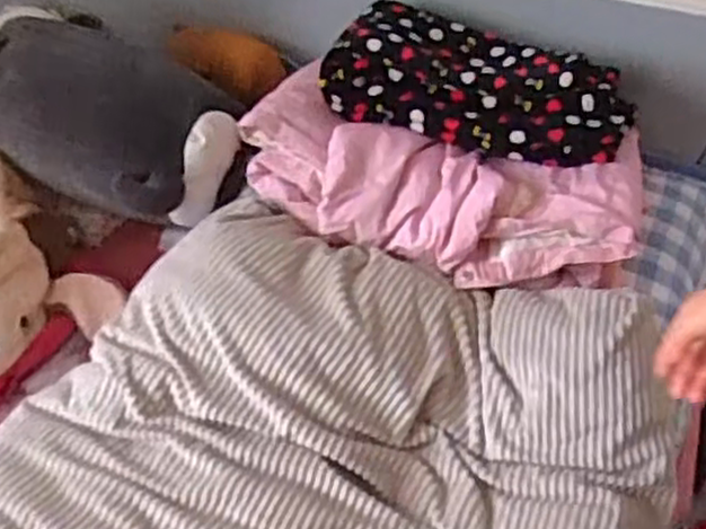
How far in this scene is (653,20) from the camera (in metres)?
1.21

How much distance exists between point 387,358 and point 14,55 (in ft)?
2.00

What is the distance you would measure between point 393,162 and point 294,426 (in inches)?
12.96

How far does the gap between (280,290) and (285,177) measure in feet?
0.66

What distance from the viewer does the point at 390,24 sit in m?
1.06

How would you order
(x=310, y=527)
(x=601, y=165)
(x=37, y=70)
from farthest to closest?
1. (x=37, y=70)
2. (x=601, y=165)
3. (x=310, y=527)

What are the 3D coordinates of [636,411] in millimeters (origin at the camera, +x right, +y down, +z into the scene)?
(306, 159, 895)

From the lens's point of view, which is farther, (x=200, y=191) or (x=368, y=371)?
(x=200, y=191)

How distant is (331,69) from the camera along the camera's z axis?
3.484 feet

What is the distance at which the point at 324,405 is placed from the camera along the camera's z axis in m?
0.93

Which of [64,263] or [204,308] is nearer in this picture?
[204,308]

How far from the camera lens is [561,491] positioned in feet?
2.95

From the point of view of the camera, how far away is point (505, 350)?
0.94m

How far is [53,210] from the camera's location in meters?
1.22

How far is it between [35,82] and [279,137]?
31.6cm

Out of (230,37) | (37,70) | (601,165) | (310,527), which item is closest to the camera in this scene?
(310,527)

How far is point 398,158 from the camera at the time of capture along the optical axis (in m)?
1.03

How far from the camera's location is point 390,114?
41.70 inches

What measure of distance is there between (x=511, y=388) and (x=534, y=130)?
314 millimetres

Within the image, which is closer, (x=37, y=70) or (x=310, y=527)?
(x=310, y=527)

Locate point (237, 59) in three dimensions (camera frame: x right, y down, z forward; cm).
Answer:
(-16.5, -29.6, 121.4)

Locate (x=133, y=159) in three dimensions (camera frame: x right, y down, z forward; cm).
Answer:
(-28.9, -14.1, 115.1)

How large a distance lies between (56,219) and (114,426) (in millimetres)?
370
